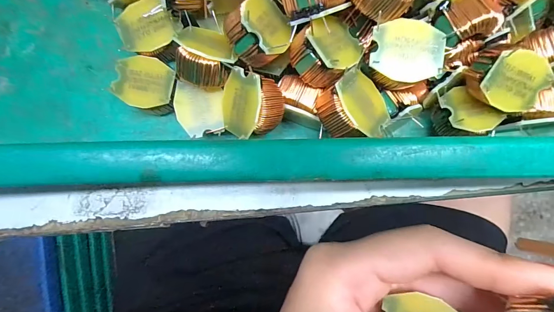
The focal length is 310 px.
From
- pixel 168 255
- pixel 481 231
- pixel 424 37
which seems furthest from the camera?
pixel 481 231

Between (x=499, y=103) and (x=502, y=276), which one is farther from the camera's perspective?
(x=499, y=103)

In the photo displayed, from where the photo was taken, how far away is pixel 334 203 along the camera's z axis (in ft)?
0.59

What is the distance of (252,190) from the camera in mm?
178

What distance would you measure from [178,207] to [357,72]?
0.12m

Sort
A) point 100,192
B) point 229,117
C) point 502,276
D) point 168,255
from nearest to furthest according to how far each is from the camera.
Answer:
point 502,276 → point 229,117 → point 100,192 → point 168,255

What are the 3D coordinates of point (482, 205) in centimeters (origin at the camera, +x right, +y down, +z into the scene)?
(26.8, 6.5, 41.1)

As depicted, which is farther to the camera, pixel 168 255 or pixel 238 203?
pixel 168 255

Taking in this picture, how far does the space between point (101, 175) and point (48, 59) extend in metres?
0.08

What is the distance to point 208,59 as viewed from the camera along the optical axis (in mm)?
140

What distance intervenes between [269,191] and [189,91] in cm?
6.9

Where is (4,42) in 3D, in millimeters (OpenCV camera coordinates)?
(-156, -65, 180)

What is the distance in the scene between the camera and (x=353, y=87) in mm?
137

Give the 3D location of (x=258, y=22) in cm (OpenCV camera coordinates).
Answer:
(-0.8, -5.6, 13.2)

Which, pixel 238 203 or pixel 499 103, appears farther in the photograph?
pixel 238 203

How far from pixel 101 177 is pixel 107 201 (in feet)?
0.05

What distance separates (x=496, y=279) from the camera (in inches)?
4.10

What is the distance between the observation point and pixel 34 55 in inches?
7.12

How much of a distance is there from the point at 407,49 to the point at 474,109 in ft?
0.18

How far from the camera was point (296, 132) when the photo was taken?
175 millimetres

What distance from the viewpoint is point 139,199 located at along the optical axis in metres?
0.18

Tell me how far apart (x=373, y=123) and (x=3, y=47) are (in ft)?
0.69

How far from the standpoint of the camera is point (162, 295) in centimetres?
30.9
